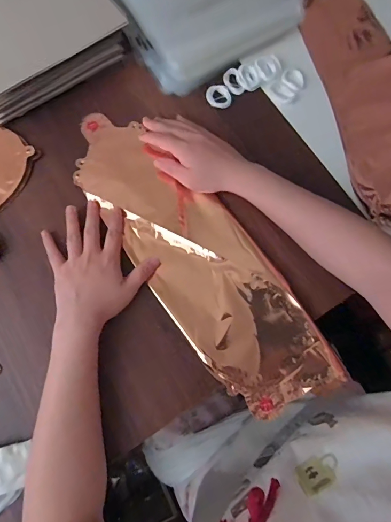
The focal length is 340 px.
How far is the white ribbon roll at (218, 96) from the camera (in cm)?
46.9
